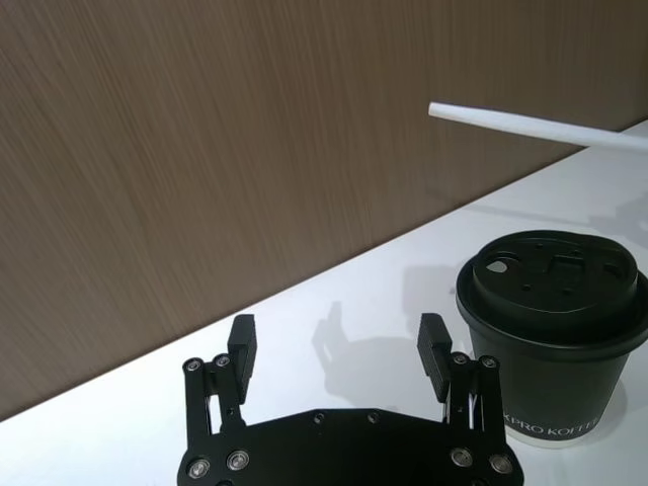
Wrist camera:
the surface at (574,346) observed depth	16.9 centimetres.
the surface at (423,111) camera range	42.0 centimetres.
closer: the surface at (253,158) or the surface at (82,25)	The surface at (82,25).
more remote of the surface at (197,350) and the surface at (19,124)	The surface at (197,350).
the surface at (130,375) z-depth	37.0 centimetres.
